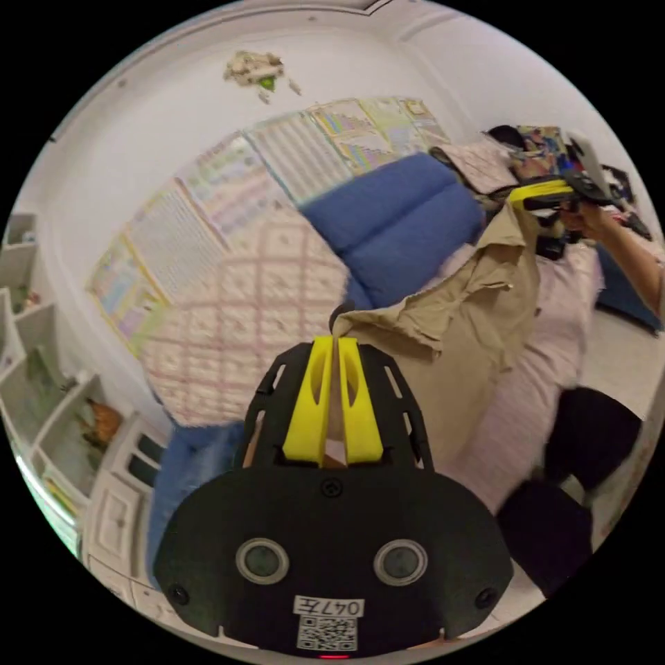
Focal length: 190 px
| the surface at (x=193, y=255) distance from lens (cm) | 93.1 |
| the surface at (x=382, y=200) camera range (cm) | 87.6 |
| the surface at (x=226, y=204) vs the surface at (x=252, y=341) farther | surface at (x=226, y=204) |
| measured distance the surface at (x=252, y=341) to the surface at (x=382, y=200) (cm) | 96.4 |
